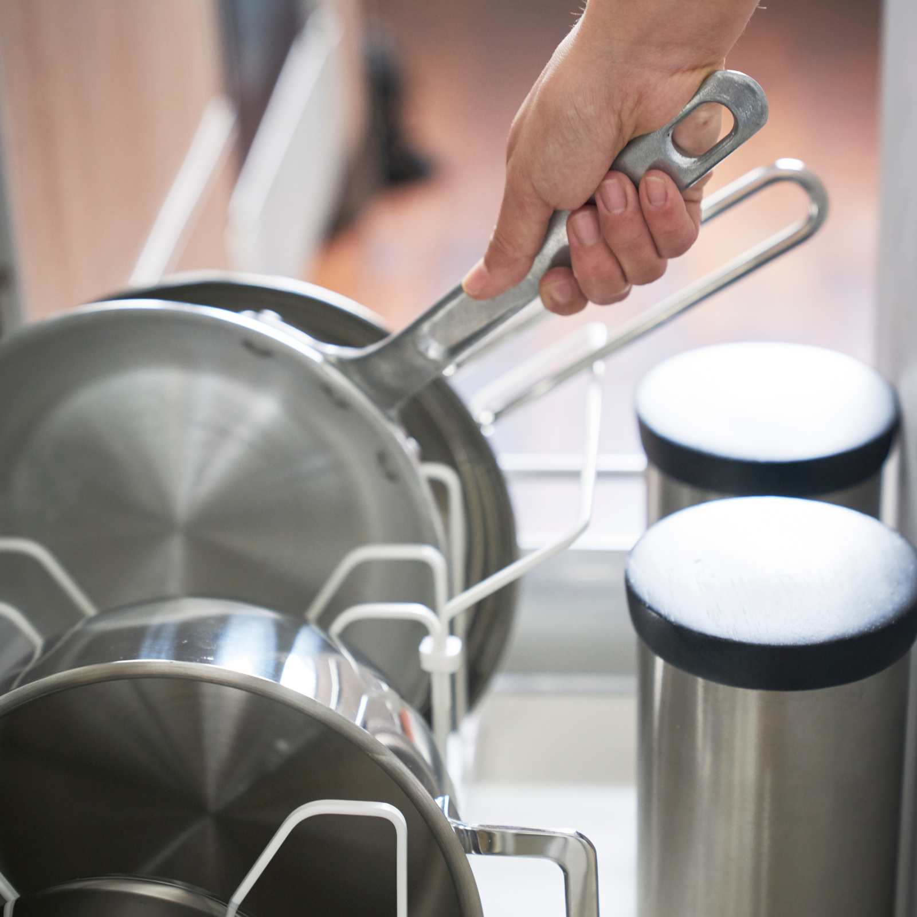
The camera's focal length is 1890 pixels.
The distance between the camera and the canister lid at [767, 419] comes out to 0.798 m.
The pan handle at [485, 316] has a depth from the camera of 0.735 m.
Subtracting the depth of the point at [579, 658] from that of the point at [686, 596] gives -0.309 m.
